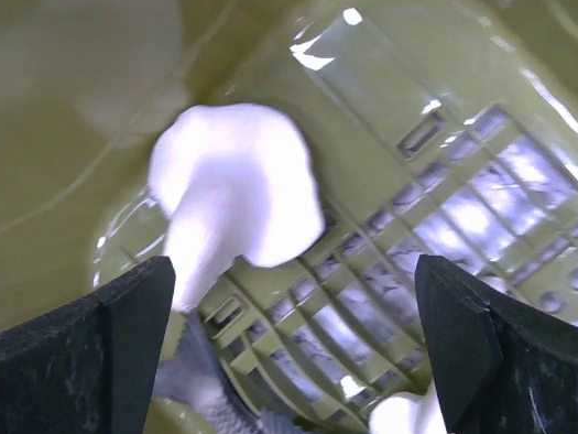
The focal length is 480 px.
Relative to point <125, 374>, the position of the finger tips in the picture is higher.
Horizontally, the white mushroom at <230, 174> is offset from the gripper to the left.
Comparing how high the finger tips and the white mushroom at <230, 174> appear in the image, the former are lower.
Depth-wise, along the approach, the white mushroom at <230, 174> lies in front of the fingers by 0.06 m.
